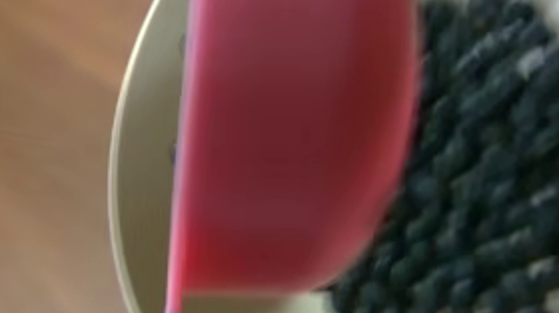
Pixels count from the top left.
sensor-to-point at [428, 304] distance - 207 millimeters
depth reading for the point at [384, 242] - 218 millimeters
the point at [184, 312] depth (from camera) - 212 millimeters
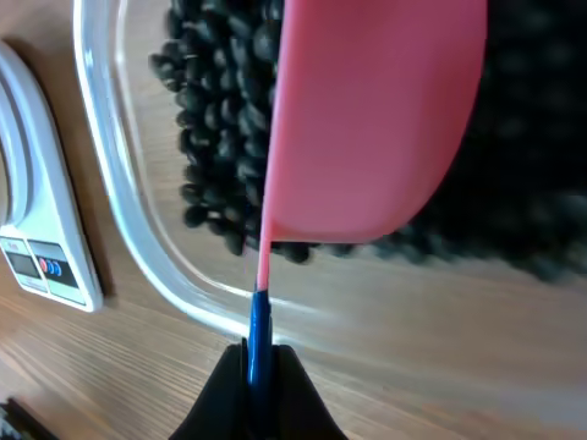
sensor-to-point at [208, 342] distance - 249 millimeters
depth reading for the point at [44, 48] - 260 millimeters
the point at [174, 125] depth (from camera) - 209 millimeters
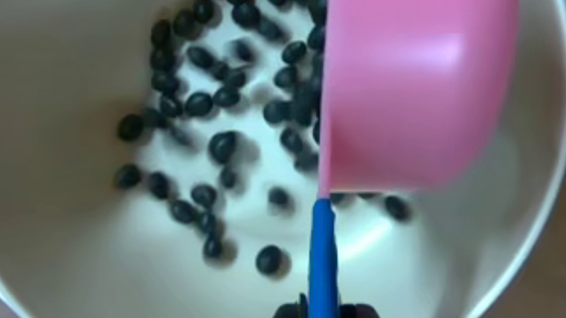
sensor-to-point at [278, 23] distance - 209 millimeters
depth reading for the point at [67, 58] - 196 millimeters
the point at [171, 74] depth (from camera) - 218 millimeters
